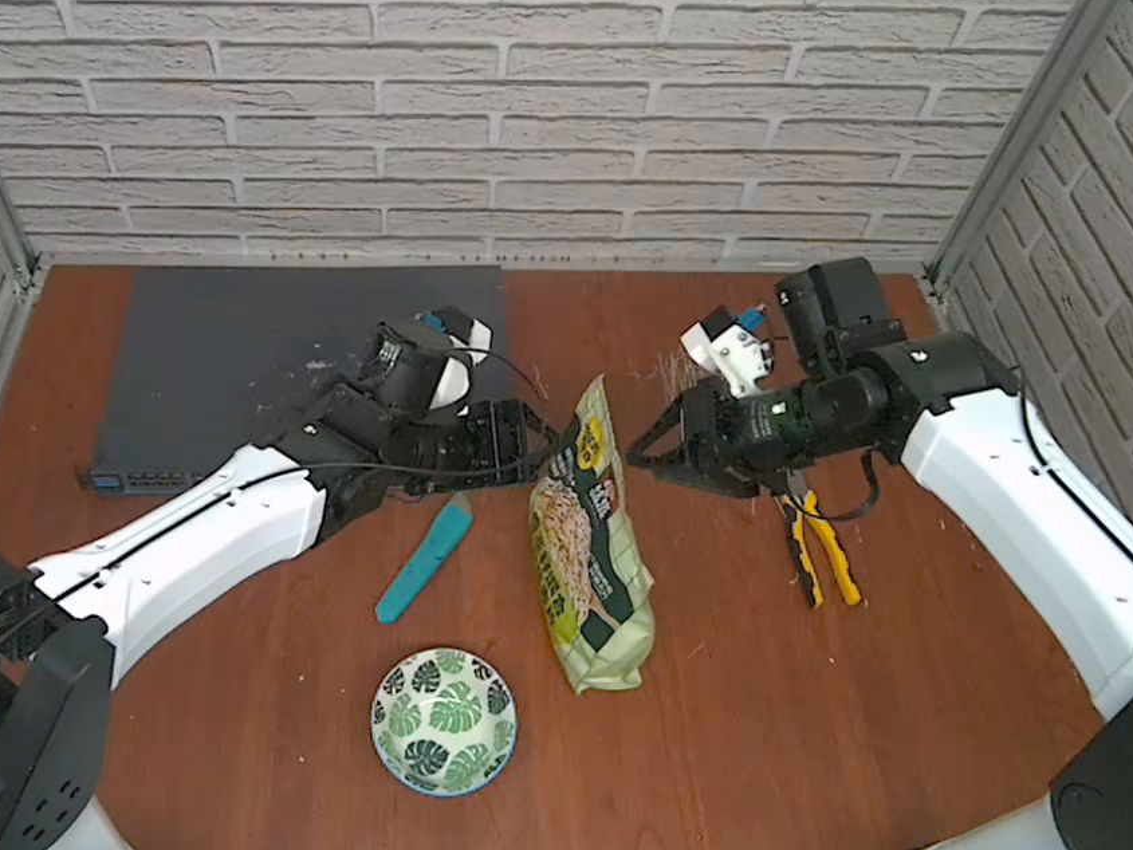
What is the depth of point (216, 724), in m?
0.871
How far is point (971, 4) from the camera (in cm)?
99.3
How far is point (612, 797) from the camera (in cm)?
83.4
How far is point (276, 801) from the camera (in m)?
0.832
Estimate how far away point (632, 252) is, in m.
1.268
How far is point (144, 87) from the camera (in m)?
1.070
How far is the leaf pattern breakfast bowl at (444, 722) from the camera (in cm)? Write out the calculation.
True size ≈ 12.8 cm
Edges: (369, 722), (518, 722)
Size in the image = 518 − 369 = 149 px
Focal length ≈ 970 px
Distance from the camera = focal length × true size / size in the image = 970 × 12.8 / 149 = 83.3 cm
